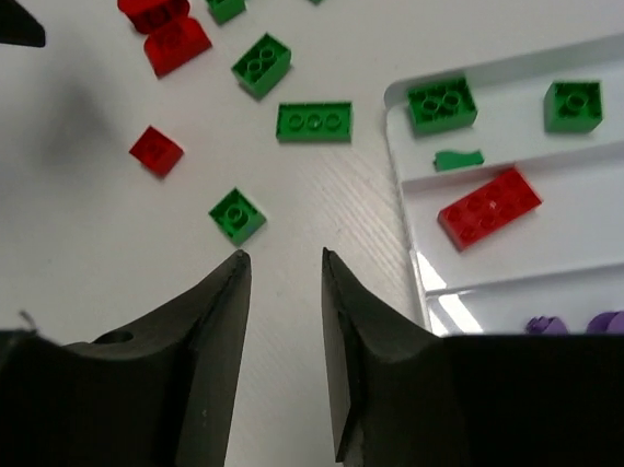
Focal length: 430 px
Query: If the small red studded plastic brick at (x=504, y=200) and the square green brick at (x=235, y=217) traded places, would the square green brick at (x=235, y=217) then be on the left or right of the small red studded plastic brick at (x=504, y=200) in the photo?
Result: right
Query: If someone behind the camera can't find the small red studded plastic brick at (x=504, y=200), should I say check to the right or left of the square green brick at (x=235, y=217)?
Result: right
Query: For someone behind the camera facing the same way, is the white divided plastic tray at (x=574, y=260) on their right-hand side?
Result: yes
